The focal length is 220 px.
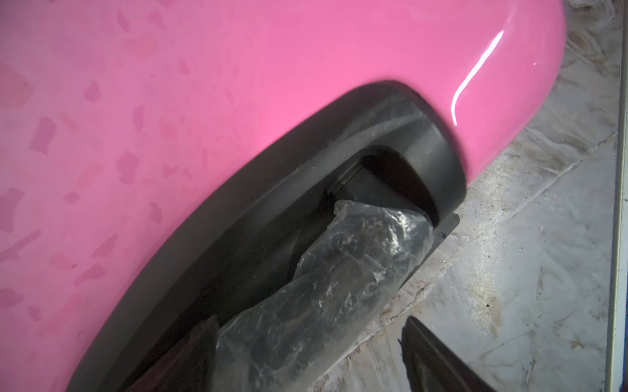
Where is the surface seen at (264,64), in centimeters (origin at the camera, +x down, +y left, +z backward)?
(-5.2, 1.8, -8.8)

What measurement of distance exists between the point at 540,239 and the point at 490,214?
0.054m

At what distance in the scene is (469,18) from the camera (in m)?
0.090

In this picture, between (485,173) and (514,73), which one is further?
(485,173)

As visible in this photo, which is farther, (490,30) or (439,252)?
(439,252)

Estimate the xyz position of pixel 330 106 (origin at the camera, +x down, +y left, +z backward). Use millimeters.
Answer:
(-37, -8, -92)

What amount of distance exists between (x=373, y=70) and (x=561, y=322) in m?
0.331

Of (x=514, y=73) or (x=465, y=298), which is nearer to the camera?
(x=514, y=73)

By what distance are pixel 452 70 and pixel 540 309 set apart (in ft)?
0.962

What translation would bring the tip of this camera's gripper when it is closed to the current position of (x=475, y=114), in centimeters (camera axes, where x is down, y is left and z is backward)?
(-8.7, -7.3, -0.2)

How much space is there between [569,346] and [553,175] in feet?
0.572

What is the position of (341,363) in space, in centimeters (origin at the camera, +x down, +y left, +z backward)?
(19.4, -4.0, -28.3)

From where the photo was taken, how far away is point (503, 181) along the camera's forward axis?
0.268m

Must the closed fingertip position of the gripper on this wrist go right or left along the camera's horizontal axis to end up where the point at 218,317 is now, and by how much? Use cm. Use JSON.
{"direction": "left", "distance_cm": 4.0}

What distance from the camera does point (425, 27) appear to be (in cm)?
9.2

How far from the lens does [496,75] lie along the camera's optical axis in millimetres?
95

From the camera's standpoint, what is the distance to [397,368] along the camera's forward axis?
0.267m

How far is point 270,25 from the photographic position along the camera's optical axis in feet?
0.285

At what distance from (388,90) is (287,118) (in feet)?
0.143

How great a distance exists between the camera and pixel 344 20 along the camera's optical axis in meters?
0.090

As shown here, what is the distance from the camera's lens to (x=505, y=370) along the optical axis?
24.2 cm

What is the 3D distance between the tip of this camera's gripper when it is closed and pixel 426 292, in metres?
0.233

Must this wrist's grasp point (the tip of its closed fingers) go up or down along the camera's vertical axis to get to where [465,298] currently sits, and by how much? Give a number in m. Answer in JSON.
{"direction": "down", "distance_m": 0.056}

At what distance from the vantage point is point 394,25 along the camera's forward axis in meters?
0.092
